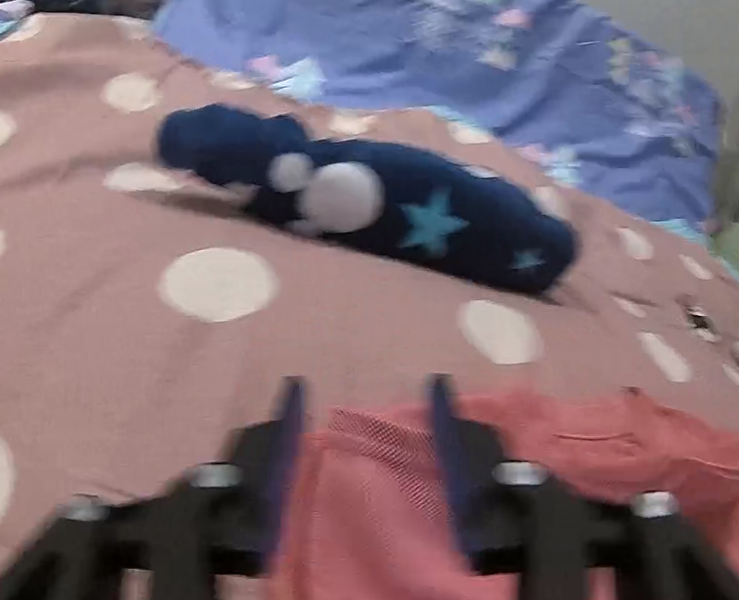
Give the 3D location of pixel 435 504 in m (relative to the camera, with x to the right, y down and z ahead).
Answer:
(0.029, 0.091, 0.186)

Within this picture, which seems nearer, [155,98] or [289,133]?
[289,133]

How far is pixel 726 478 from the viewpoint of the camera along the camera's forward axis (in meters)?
0.229

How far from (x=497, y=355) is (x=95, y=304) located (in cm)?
24.8

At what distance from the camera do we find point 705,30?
38.10 inches

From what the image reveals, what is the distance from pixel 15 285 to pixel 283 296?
0.167 m

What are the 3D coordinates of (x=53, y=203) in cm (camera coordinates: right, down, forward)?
(-24.2, -7.1, 28.3)

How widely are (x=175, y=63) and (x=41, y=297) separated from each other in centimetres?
47.1

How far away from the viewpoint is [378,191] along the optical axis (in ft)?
1.133

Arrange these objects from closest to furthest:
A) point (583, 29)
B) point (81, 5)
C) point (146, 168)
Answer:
point (146, 168), point (81, 5), point (583, 29)

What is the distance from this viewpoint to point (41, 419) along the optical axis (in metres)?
0.159

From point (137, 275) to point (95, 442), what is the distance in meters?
0.110

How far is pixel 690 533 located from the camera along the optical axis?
5.7cm

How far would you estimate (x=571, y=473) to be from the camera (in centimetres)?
23.4

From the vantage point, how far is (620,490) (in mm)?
233

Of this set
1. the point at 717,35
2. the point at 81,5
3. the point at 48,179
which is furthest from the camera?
the point at 717,35

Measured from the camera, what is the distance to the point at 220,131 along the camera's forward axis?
0.314m

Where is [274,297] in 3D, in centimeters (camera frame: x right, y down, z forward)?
(-5.6, -0.1, 26.7)

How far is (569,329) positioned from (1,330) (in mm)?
395

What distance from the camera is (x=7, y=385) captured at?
0.163 metres

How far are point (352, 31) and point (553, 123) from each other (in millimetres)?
494

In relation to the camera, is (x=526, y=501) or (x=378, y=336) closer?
(x=526, y=501)

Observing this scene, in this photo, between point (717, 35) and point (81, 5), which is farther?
point (717, 35)
